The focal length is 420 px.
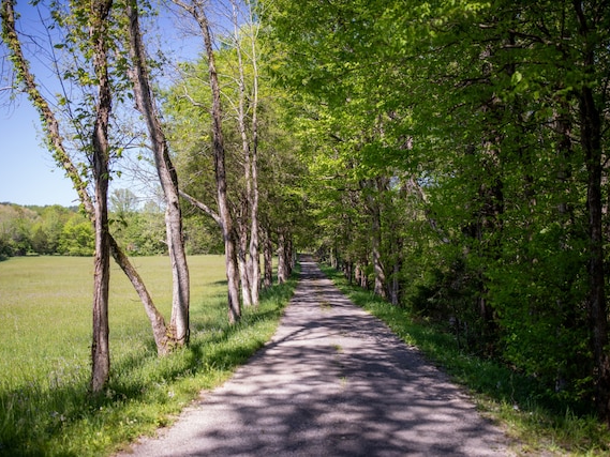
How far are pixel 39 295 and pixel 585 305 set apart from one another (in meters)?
39.0

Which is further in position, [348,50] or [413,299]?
[413,299]

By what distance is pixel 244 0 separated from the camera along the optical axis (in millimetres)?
14775

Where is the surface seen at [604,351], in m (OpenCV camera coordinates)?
(3.87, 1.60, 5.38)

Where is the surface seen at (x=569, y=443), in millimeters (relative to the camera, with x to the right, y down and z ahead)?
(2919, 2375, 4584)

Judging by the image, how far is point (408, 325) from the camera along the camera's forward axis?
40.7 feet

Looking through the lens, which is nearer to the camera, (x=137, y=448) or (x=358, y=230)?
(x=137, y=448)

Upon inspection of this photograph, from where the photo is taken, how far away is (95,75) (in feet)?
21.2

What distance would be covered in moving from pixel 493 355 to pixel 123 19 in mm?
11892

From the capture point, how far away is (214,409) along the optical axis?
5.67 meters

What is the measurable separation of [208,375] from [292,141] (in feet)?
57.4

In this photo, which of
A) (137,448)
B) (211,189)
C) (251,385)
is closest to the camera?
(137,448)

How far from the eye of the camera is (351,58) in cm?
799

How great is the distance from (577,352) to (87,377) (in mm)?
8509

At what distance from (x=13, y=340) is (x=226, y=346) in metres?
11.9

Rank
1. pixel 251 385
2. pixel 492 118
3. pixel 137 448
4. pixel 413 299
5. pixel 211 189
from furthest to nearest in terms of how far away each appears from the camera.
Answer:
1. pixel 211 189
2. pixel 413 299
3. pixel 492 118
4. pixel 251 385
5. pixel 137 448

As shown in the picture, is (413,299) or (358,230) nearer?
(413,299)

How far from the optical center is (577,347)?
655 cm

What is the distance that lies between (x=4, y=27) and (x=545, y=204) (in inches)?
373

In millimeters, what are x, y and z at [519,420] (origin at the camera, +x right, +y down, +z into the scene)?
(2652, 2373, 5149)

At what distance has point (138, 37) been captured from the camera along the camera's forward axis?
8524mm

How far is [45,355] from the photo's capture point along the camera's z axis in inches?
496

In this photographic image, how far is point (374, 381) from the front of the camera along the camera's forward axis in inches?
277
